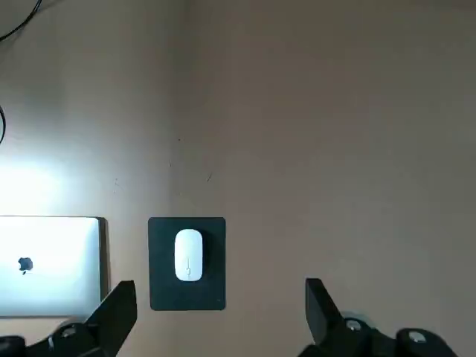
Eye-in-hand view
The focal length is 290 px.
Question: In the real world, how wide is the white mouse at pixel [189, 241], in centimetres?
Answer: 5.6 cm

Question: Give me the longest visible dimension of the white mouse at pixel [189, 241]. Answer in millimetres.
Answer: 107 mm

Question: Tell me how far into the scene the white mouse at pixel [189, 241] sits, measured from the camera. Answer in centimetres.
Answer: 58.1 cm

